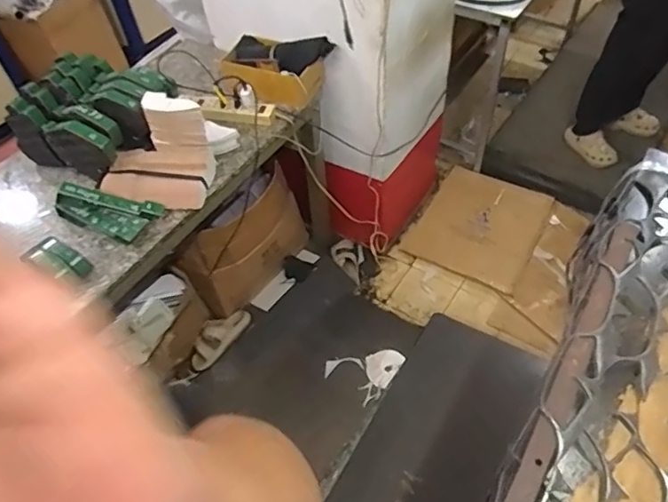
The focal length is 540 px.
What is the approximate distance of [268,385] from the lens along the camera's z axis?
6.067ft

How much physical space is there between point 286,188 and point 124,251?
761 millimetres

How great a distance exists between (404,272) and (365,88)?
2.730 ft

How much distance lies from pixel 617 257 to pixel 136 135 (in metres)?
1.23

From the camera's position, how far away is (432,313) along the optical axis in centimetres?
202.4

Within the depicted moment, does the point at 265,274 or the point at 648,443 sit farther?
the point at 265,274

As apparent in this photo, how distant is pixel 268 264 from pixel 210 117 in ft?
2.26

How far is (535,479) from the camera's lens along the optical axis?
0.60 meters

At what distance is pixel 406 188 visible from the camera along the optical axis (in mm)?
2146

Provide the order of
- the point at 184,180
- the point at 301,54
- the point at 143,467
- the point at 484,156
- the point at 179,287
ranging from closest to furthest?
the point at 143,467
the point at 184,180
the point at 301,54
the point at 179,287
the point at 484,156

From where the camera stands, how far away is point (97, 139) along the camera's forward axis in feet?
4.52

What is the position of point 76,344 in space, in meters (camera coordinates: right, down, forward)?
(-0.060, 0.022, 0.130)

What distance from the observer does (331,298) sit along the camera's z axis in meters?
2.09

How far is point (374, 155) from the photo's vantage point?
1783 millimetres

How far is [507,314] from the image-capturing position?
1992 millimetres

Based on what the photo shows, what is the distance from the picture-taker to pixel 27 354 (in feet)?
0.41

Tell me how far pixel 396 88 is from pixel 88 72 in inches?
34.40

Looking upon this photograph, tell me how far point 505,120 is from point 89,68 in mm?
1909

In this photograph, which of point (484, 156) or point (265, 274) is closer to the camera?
point (265, 274)

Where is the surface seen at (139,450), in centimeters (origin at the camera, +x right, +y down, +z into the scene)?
(-4.9, 5.0, 14.0)

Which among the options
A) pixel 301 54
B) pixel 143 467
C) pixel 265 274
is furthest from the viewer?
pixel 265 274

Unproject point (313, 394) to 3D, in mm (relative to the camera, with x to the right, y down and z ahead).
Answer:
(-67, 476, 1814)

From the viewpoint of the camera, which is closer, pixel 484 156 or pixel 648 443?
pixel 648 443
